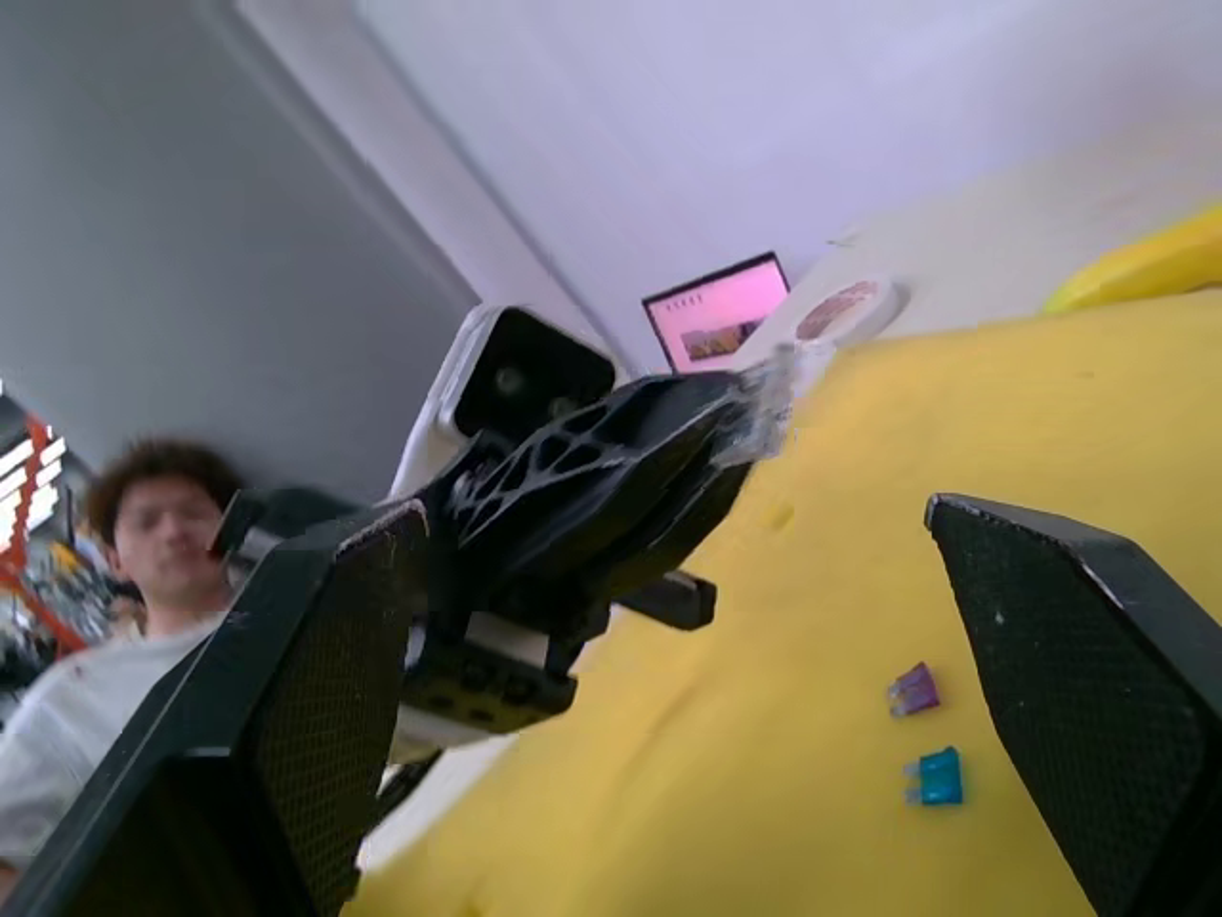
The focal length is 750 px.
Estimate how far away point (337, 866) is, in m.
0.07
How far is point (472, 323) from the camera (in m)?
0.21
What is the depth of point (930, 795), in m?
0.23
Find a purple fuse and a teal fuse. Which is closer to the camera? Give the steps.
Purple fuse: at (913, 692), depth: about 26.8 cm
Teal fuse: at (936, 778), depth: about 23.5 cm
Depths: 23.5 < 26.8
Closer to the camera: teal fuse
